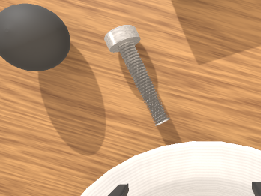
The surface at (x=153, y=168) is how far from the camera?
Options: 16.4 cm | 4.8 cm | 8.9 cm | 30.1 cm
16.4 cm
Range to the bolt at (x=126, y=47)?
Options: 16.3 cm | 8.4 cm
16.3 cm
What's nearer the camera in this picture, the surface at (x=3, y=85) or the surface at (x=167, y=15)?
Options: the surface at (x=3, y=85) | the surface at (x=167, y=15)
the surface at (x=167, y=15)
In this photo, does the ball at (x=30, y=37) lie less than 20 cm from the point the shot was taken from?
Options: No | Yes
Yes
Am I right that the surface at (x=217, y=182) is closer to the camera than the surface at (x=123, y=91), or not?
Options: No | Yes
Yes
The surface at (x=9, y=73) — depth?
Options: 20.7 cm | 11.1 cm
20.7 cm
